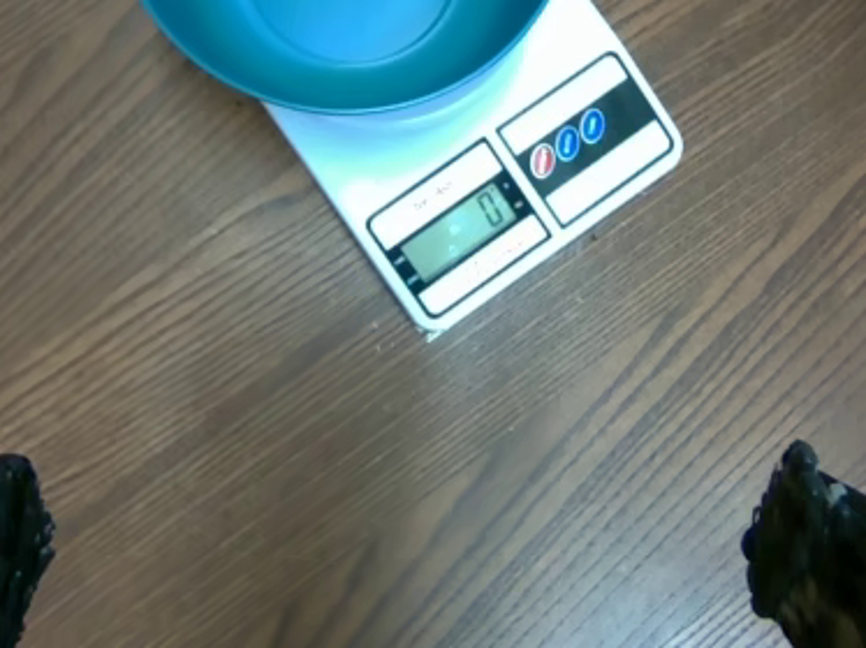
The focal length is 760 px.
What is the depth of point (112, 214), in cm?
35.5
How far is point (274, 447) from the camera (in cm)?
34.9
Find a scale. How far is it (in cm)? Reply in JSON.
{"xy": [471, 181], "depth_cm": 34.2}
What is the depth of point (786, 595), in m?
0.093
